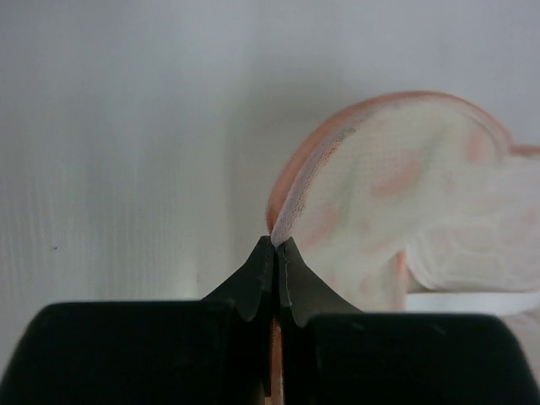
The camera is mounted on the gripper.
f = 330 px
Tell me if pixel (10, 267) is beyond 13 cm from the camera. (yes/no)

Yes

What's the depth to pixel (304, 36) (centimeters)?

23.4 cm

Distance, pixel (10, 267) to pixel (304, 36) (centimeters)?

23.3 cm

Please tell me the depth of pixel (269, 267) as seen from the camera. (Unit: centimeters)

10.4 cm

